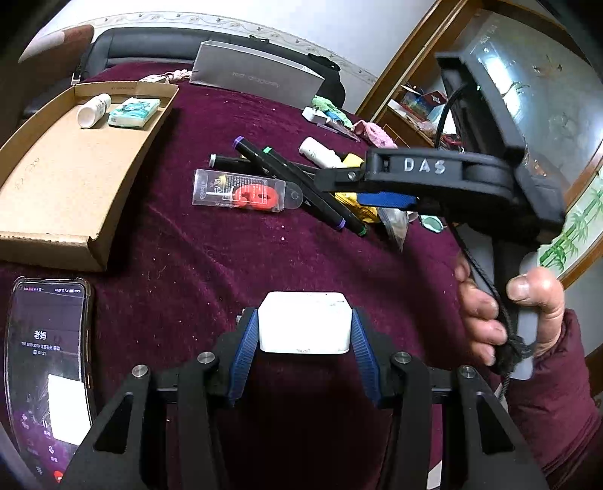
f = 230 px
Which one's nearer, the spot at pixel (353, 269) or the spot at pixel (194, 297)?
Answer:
The spot at pixel (194, 297), I think.
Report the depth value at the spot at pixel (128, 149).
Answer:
The depth is 17.5 cm.
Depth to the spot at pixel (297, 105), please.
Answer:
About 45.7 cm from the camera.
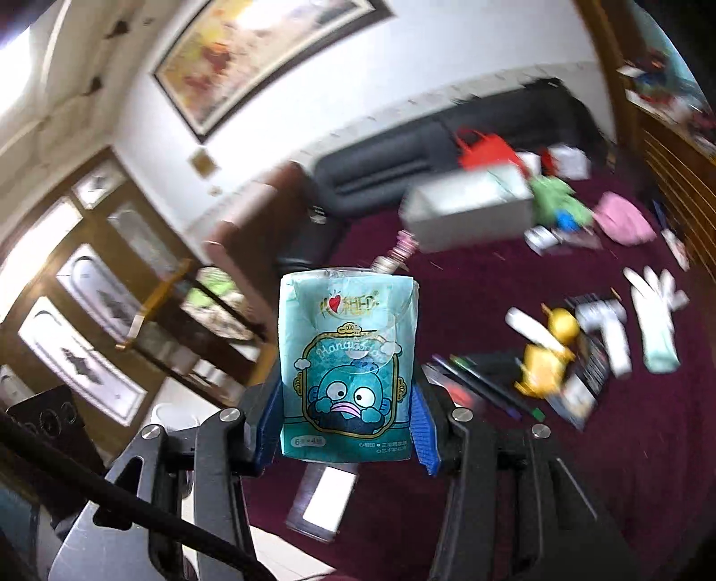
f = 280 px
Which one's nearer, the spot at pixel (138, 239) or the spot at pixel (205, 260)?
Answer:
The spot at pixel (138, 239), I think.
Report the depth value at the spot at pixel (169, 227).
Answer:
The depth is 288.6 cm.
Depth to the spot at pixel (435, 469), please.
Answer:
About 6.5 cm from the camera.
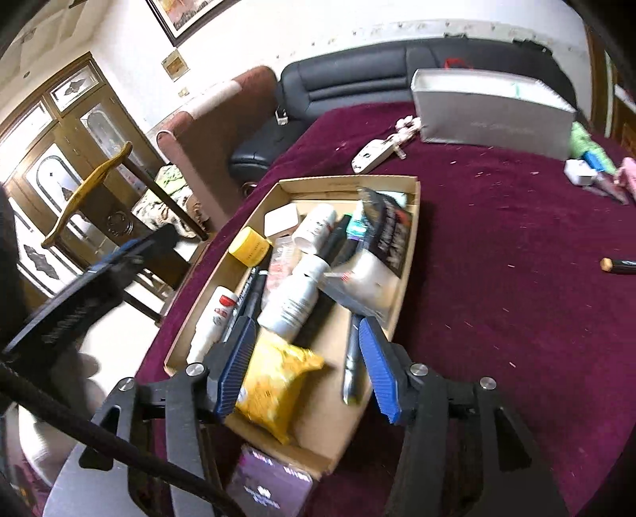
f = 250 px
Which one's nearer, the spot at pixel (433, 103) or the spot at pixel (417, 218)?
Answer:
The spot at pixel (417, 218), I think.
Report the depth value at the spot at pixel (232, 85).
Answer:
The depth is 113.3 cm.
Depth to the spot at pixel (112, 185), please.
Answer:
About 212.1 cm from the camera.
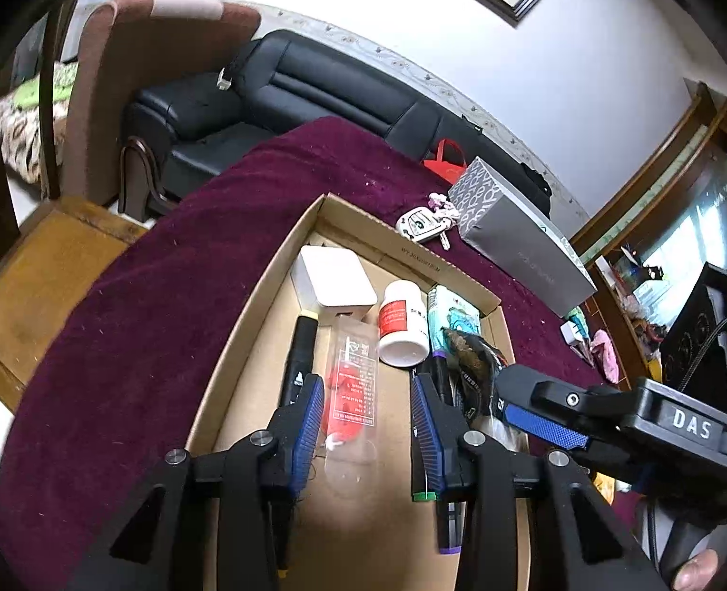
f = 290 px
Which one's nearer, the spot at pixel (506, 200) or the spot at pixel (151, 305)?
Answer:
The spot at pixel (151, 305), I think.
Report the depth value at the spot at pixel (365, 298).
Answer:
The depth is 18.8 cm.
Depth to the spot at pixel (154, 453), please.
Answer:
About 8.9 cm from the camera.
